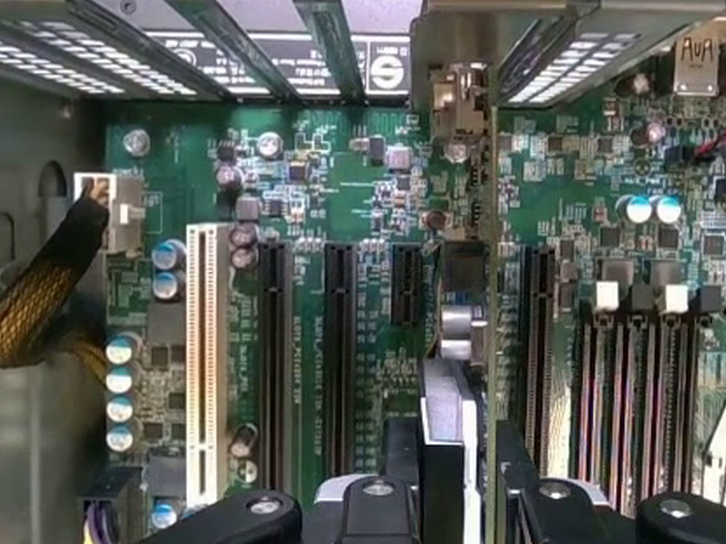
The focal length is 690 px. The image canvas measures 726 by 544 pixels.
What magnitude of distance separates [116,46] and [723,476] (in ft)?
0.700

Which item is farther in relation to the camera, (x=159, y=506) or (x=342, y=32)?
(x=159, y=506)

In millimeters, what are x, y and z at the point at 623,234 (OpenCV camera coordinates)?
(83, -12, 213)

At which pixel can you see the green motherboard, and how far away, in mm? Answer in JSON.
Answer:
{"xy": [346, 164], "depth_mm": 215}

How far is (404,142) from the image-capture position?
21.4cm

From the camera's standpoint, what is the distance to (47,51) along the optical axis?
144 mm

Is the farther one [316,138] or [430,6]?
[316,138]

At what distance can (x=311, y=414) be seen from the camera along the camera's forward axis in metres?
0.221

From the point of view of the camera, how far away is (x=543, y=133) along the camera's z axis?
21.1 centimetres

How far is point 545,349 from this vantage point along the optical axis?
0.213 m

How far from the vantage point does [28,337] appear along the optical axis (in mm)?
156

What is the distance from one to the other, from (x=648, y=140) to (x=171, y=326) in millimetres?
159

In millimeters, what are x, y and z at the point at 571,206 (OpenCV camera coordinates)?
(66, -21, 213)

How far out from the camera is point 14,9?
11.2cm

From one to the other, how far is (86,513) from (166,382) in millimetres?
43

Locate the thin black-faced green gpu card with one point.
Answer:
(449, 401)

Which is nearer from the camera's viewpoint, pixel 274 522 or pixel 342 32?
pixel 274 522

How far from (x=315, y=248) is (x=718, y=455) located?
5.71 inches

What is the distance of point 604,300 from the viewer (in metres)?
0.197
